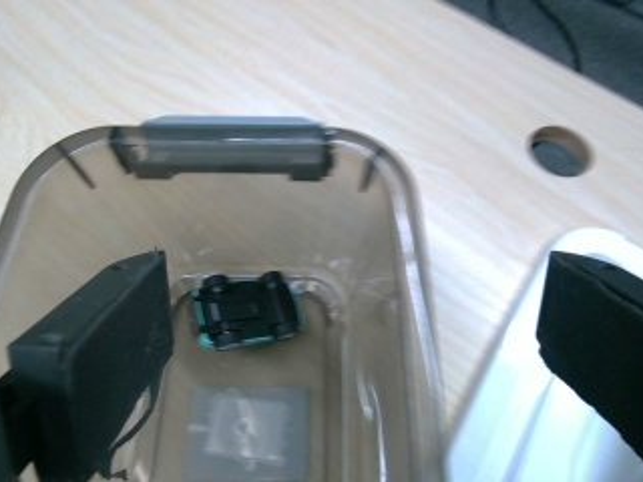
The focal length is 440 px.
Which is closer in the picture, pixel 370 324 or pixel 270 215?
pixel 270 215

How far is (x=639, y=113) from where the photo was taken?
1.187 feet

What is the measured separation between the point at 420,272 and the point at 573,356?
83 mm

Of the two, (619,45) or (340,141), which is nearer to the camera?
(340,141)

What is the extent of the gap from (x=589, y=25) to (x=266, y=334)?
4.888ft

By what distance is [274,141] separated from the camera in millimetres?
194

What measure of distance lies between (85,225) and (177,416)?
12.7 centimetres

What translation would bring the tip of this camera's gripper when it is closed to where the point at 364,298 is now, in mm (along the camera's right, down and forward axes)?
(21, 31, 175)

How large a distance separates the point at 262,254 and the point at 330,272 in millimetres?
49

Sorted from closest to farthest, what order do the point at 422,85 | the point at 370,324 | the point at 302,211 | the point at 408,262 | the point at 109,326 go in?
the point at 109,326
the point at 408,262
the point at 302,211
the point at 370,324
the point at 422,85

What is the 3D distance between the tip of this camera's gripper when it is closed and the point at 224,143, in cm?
11.3

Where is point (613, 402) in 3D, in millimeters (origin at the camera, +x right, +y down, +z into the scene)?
(51, 28, 75)

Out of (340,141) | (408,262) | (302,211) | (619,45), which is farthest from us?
(619,45)

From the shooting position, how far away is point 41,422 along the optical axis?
2.38 inches

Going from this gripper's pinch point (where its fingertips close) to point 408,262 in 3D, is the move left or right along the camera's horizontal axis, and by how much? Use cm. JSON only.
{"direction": "right", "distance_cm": 2.5}

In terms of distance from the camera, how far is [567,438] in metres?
0.25

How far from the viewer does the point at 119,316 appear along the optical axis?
0.07 metres

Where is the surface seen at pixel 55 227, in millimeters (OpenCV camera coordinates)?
(-118, -6, 191)

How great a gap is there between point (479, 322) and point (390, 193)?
15.0 cm

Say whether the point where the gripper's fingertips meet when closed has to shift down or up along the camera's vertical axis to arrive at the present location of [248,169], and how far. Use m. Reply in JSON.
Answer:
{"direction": "up", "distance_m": 0.041}

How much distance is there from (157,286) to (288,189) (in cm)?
14.0

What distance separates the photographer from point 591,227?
317 mm

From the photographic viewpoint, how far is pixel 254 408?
263 mm

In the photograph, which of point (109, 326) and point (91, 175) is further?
point (91, 175)

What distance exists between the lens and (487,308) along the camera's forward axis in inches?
11.44

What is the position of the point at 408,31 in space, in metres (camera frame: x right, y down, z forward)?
(0.080, -0.193, 0.399)

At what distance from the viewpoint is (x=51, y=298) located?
0.642ft
